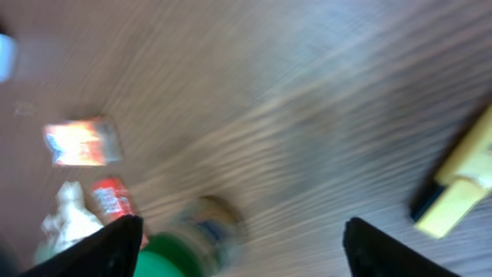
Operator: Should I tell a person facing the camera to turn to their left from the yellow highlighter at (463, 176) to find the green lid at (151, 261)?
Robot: No.
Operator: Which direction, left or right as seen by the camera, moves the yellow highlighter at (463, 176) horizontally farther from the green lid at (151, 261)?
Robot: Right.
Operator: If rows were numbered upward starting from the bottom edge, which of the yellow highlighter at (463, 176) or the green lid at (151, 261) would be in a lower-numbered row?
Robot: The green lid.
